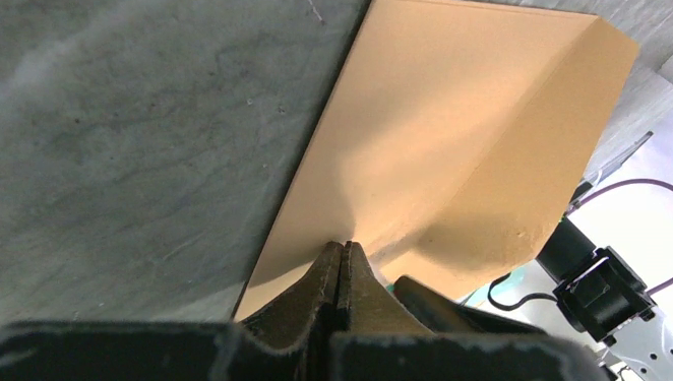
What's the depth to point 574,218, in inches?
approx. 31.7in
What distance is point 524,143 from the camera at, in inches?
approx. 7.0in
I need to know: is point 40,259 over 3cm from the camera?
yes
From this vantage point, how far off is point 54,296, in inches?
approx. 3.3in
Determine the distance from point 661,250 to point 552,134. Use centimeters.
approx. 70.6cm
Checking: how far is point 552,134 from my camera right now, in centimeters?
approx. 17.2cm
